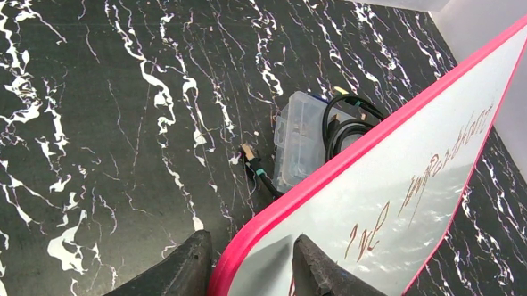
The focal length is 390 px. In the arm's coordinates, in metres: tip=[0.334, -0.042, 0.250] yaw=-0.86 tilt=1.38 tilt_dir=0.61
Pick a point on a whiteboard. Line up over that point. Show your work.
Whiteboard: at (373, 206)
Where the gripper would land: (250, 238)
Gap right in the image ≈ 0.083 m
Gap up in the image ≈ 0.038 m
Image right, in the arm's axes = (cos(yaw), sin(yaw)) = (cos(-0.86), sin(-0.86)) = (0.652, -0.758)
Image up, in the arm's axes = (-sin(yaw), cos(yaw)) = (0.758, 0.652)
Move = gap right × image right + gap up × image up = 0.083 × (0.652, -0.758) + 0.038 × (0.758, 0.652) = (0.083, -0.038) m
Target = tip + move = (0.334, -0.042) + (0.083, -0.038) = (0.417, -0.080) m
Length of the move = √(0.083² + (-0.038)²) = 0.091 m
Lined up already (within 0.02 m)? 0.091 ≥ 0.02, so no
